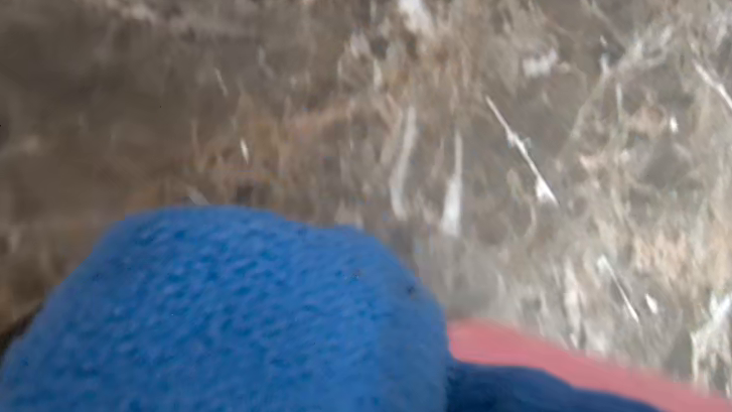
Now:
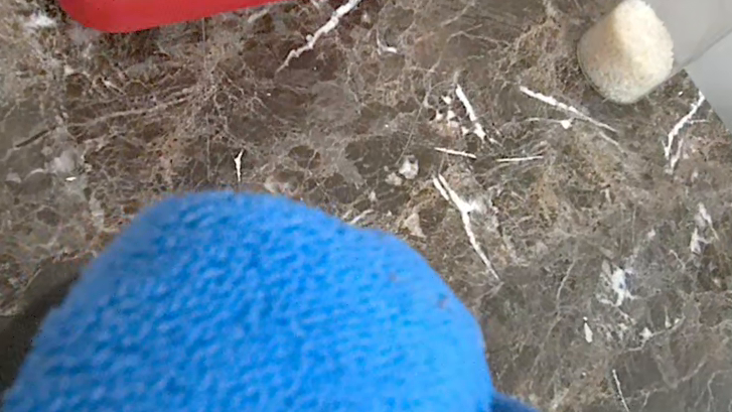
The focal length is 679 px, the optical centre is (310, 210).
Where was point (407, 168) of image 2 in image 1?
out of view
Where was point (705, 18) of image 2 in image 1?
out of view
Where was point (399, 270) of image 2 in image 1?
moved
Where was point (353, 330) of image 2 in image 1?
moved
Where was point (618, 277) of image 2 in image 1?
out of view
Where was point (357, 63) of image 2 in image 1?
out of view
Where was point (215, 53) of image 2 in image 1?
out of view
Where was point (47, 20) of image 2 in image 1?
out of view
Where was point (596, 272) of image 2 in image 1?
out of view
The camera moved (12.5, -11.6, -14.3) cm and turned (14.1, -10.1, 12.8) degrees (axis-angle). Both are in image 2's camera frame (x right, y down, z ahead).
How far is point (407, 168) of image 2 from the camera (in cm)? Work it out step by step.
Same point in image 1: out of view, so can't triangulate
Depth ≈ 42.2 cm
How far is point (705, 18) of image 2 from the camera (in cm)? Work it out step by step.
Same point in image 1: out of view, so can't triangulate
Depth ≈ 45.7 cm
